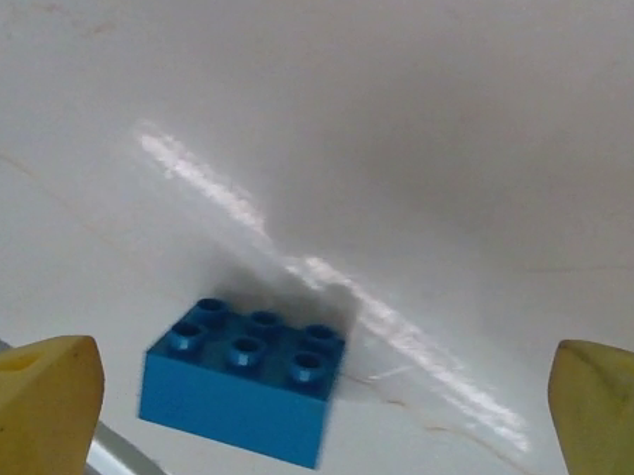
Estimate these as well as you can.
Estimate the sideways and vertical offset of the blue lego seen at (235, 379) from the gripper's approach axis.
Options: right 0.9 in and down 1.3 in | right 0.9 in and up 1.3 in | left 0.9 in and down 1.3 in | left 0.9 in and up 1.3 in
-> left 0.9 in and down 1.3 in
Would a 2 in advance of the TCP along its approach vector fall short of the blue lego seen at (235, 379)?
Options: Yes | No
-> No
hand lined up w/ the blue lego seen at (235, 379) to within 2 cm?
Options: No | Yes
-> No
